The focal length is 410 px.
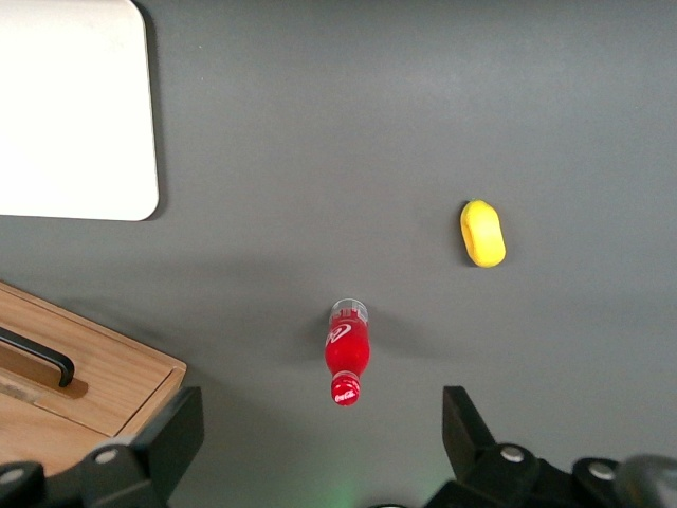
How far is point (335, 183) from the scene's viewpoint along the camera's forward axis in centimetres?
52.5

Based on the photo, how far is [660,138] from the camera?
505mm

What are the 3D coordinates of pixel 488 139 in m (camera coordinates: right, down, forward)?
(0.181, -0.144, 0.508)

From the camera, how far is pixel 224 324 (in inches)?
22.76

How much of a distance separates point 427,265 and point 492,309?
4.46 inches

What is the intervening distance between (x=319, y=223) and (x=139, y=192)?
23.9 centimetres

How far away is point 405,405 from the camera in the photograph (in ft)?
1.994

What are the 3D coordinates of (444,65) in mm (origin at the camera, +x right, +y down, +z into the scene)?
(122, -227, 486)

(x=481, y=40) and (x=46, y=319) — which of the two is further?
(x=46, y=319)

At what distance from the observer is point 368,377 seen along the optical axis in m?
0.596

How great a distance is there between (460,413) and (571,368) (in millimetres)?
572

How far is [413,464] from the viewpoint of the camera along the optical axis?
0.635 m

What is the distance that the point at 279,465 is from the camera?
2.095ft

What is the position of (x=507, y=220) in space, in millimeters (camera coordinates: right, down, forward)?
(215, -45, 534)

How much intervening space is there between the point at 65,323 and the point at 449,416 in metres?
0.590

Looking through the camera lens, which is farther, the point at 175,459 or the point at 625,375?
the point at 625,375

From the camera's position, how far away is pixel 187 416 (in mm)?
129

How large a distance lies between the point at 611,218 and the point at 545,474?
1.783ft

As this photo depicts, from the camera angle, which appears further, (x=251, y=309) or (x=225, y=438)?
(x=225, y=438)

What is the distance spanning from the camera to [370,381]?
59.8 cm

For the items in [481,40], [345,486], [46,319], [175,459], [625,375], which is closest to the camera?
[175,459]

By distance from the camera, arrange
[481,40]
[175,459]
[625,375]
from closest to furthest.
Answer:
[175,459], [481,40], [625,375]
